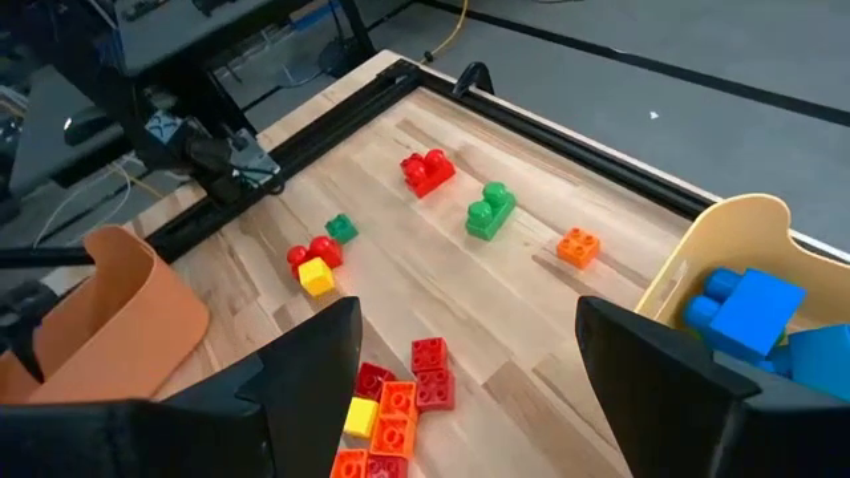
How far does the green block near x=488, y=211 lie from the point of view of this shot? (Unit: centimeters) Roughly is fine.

49 centimeters

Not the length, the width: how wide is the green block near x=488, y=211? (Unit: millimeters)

40 millimeters

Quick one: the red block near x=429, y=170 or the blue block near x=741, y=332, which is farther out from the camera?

the red block

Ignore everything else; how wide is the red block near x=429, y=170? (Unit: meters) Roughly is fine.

0.06 meters

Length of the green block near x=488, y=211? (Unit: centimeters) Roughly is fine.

7 centimeters

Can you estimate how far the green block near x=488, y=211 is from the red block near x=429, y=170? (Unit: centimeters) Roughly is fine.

13 centimeters

